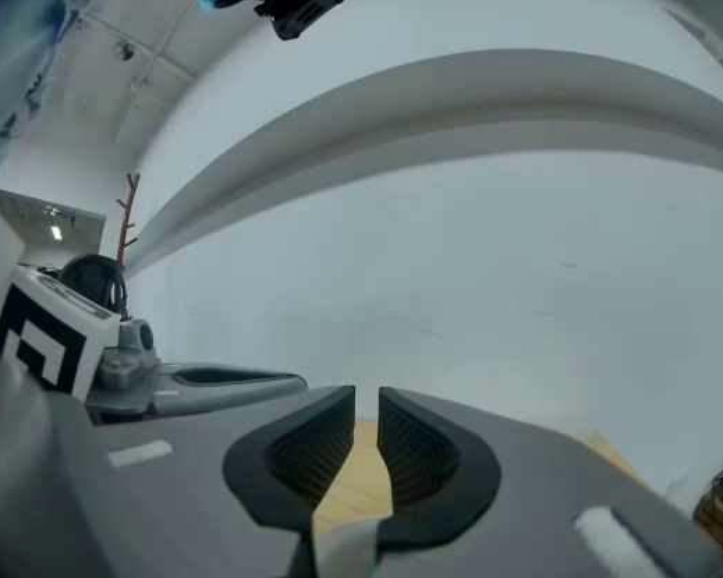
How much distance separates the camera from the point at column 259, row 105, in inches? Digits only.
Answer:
18.5
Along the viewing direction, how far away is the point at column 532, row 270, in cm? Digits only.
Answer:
33.6
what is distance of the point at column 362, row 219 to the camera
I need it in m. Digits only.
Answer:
0.485
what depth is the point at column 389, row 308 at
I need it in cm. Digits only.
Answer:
44.5
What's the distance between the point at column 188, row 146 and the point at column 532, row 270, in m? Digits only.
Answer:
1.323
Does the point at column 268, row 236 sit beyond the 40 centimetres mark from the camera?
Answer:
Yes.
